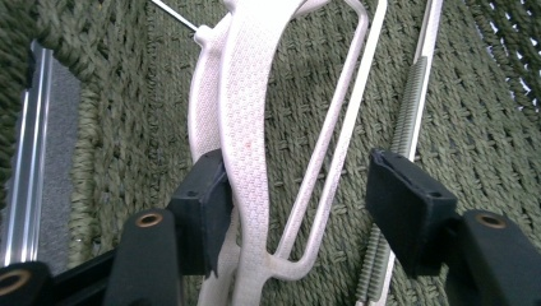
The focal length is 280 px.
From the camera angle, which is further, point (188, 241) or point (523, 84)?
point (523, 84)

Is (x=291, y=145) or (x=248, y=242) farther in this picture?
(x=291, y=145)

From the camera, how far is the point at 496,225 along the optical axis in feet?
0.207

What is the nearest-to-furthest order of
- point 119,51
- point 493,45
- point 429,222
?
point 429,222, point 119,51, point 493,45

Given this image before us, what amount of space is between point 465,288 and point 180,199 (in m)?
0.069

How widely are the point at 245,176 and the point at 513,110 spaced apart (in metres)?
0.205

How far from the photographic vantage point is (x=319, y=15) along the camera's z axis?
212 mm

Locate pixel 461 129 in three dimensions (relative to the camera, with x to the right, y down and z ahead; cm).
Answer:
(12.7, -1.6, 18.3)

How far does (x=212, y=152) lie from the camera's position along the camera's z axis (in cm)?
9.2

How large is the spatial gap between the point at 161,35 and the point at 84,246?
0.167 m

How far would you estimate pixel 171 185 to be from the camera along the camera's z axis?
172mm

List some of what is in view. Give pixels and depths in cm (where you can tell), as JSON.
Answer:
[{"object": "ribbed grey strip", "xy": [408, 115], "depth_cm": 18.1}, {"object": "cream hanger", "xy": [246, 128]}, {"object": "green woven basket", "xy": [115, 128], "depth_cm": 13.2}]

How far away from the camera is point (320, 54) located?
0.661 feet

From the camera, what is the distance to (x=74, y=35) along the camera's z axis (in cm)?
10.6

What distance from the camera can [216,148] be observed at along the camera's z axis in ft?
0.302

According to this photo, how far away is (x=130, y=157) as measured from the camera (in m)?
0.146

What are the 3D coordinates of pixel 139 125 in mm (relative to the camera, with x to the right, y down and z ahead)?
(-78, -16, 163)

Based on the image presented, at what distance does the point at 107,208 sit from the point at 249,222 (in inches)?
2.69
